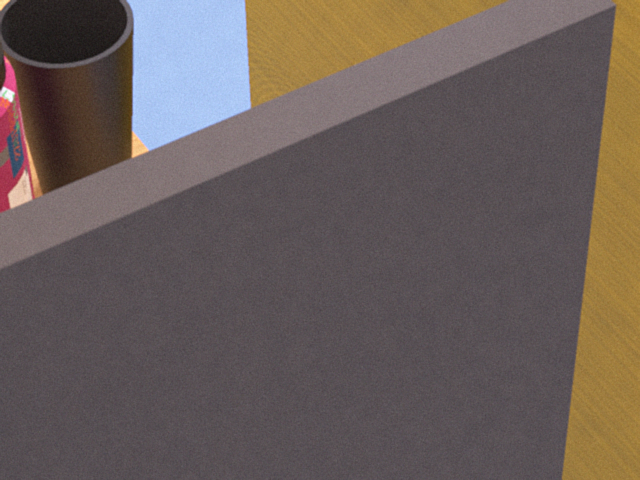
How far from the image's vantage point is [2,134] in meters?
0.877

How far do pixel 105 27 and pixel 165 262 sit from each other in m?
0.428

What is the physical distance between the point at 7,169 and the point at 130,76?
10.2 cm

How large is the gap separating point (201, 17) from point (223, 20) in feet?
0.090

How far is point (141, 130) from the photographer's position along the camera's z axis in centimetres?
223.8

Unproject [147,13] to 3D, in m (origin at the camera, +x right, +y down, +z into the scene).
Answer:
(-0.209, -0.274, 2.386)

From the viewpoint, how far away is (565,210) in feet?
2.202

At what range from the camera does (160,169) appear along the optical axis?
1.859ft

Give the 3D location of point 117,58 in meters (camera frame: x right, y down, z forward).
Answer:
(-0.097, -0.087, 0.942)

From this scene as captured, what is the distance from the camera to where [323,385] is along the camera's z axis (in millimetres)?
657

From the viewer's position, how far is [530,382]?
0.728m

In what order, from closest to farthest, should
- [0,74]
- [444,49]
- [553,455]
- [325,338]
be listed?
1. [444,49]
2. [325,338]
3. [553,455]
4. [0,74]

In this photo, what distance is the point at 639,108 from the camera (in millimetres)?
1087

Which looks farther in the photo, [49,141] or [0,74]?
[49,141]

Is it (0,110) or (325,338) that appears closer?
(325,338)

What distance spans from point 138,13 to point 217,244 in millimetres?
1834

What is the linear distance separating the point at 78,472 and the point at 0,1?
57.5 centimetres

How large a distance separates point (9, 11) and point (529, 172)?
0.395m

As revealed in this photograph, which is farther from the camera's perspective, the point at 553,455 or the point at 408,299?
the point at 553,455

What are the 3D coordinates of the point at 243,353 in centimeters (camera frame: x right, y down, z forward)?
(-2.4, 3.6, 62.3)

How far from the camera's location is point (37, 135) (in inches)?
38.29

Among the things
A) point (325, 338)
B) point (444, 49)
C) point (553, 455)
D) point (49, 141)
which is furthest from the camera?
point (49, 141)

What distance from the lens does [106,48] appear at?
39.07 inches
